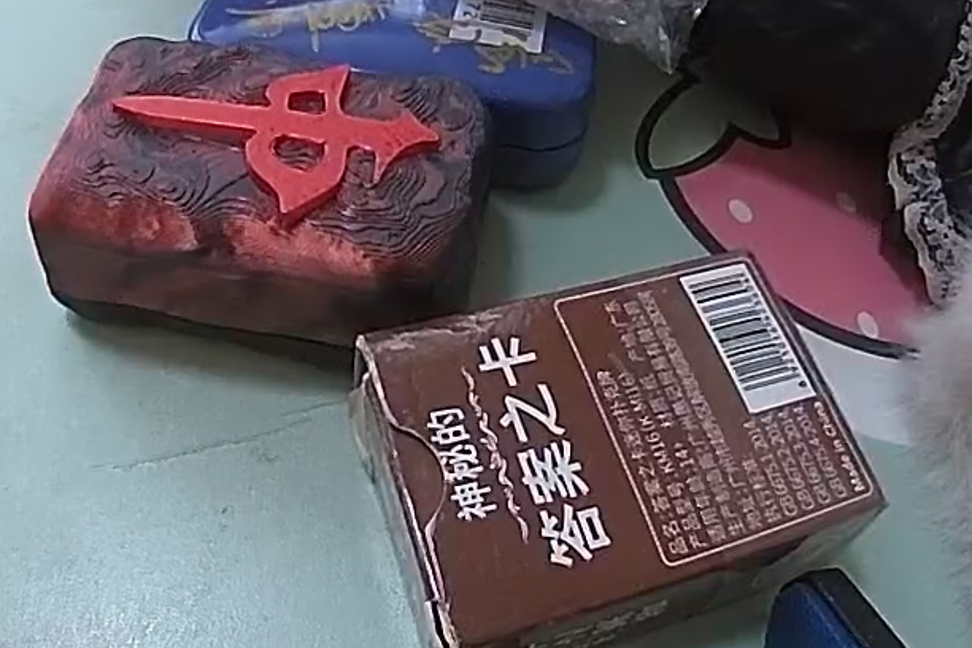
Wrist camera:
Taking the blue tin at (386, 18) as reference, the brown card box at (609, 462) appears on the right side in the photo.
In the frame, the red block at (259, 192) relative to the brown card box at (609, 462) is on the left.
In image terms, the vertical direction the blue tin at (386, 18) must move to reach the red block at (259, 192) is down.
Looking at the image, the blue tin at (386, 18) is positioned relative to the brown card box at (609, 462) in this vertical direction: up.
